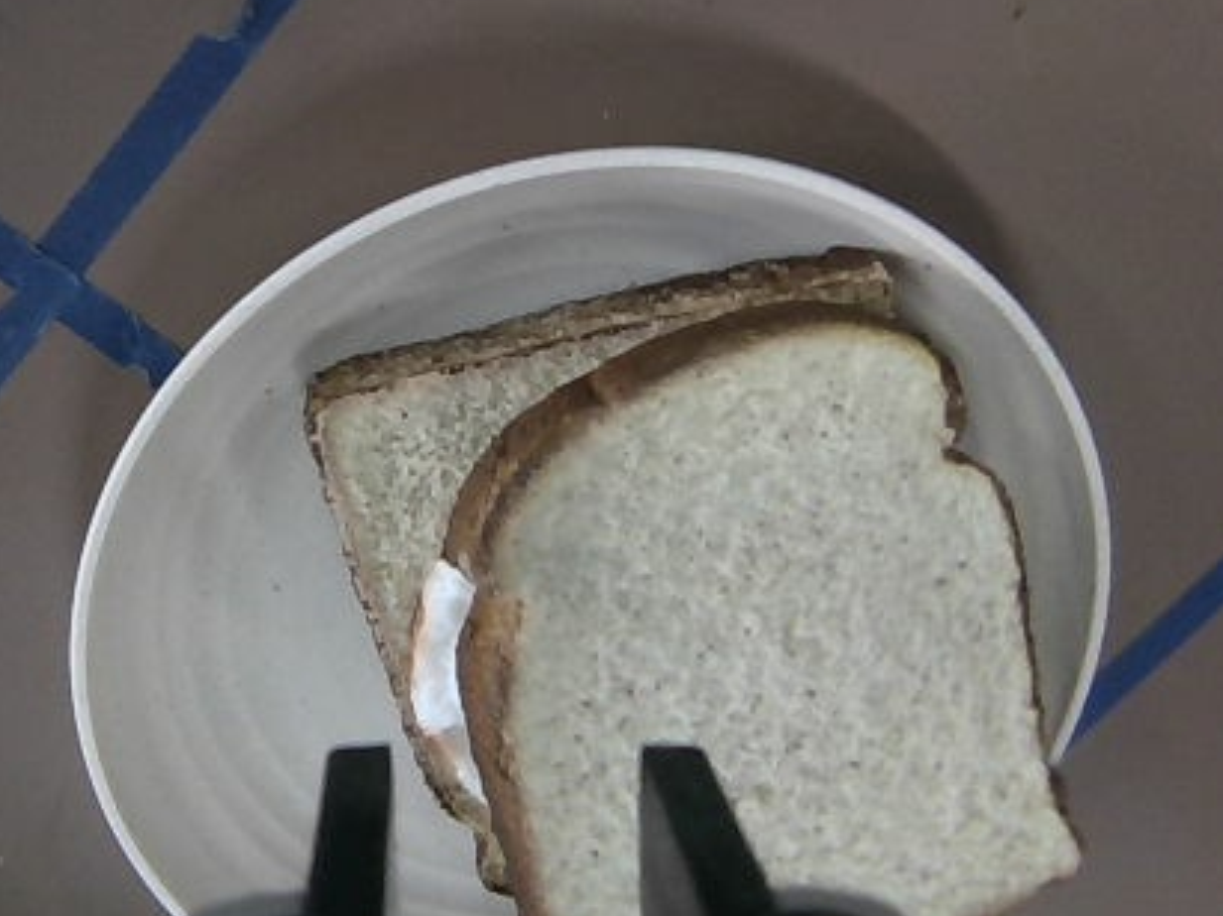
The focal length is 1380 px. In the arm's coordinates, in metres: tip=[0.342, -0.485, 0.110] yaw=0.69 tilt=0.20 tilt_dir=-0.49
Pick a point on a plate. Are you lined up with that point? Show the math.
Plate: pixel (224, 667)
Spot straight below the gripper: (450, 549)
Gap right in the picture ≈ -0.042 m
Gap up in the picture ≈ -0.042 m
Picture right, in the arm's axes = (cos(yaw), sin(yaw)) = (cos(0.69), sin(0.69)) = (0.771, 0.637)
Picture up, in the arm's axes = (-sin(yaw), cos(yaw)) = (-0.637, 0.771)
Move = gap right · picture right + gap up · picture up = -0.042 · (0.771, 0.637) + (-0.042) · (-0.637, 0.771) = (-0.006, -0.059) m
New position = tip + move = (0.342, -0.485) + (-0.006, -0.059) = (0.336, -0.544) m
Distance to move = √((-0.006)² + (-0.059)²) = 0.059 m
Lined up (within 0.02 m)? 0.059 ≥ 0.02, so no
